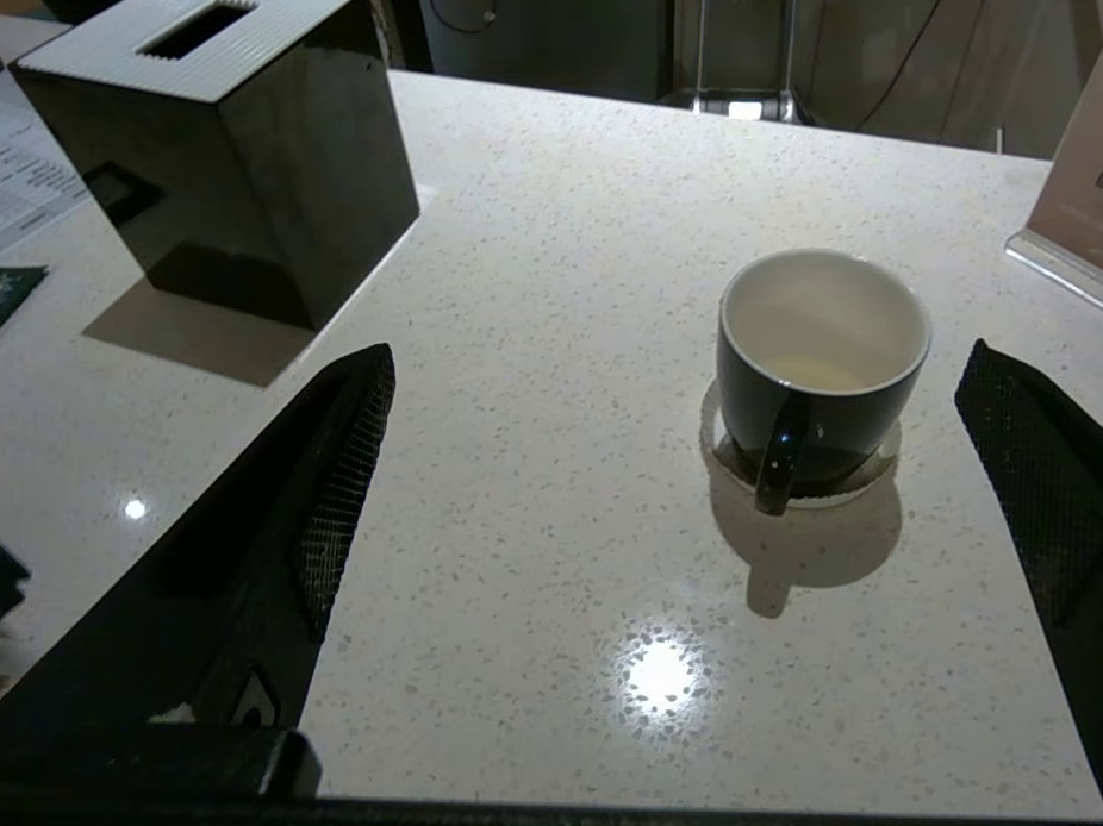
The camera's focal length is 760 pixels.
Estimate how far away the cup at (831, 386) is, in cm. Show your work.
True size: about 10.4 cm
Edges: (781, 252), (861, 463)
Apparent size = sqrt((861 - 781)^2 + (463 - 252)^2) = 226 px
Distance from the camera = focal length * true size / apparent size = 760 * 10.4 / 226 = 35.0 cm
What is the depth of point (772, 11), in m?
1.43
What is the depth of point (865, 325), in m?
0.35
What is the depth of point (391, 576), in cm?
36.9
